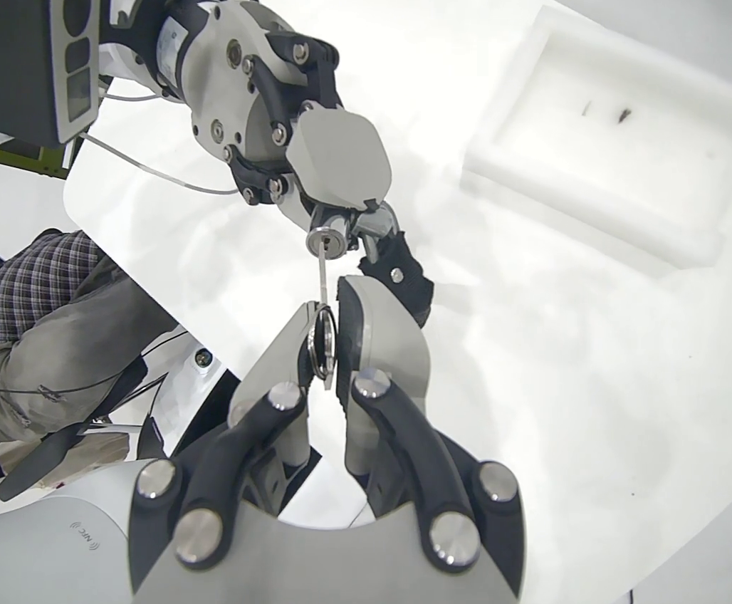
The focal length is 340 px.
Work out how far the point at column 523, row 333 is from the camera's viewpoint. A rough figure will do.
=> The depth is 40cm.
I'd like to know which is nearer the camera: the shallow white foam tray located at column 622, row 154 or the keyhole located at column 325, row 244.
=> The keyhole is nearer the lens.
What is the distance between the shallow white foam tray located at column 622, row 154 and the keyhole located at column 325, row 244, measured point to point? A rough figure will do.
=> I'd say 37cm.
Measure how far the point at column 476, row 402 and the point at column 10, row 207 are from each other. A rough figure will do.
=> About 201cm.
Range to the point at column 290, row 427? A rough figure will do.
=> It's roughly 8cm from the lens.
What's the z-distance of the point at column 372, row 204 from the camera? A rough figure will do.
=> Roughly 16cm from the viewpoint.
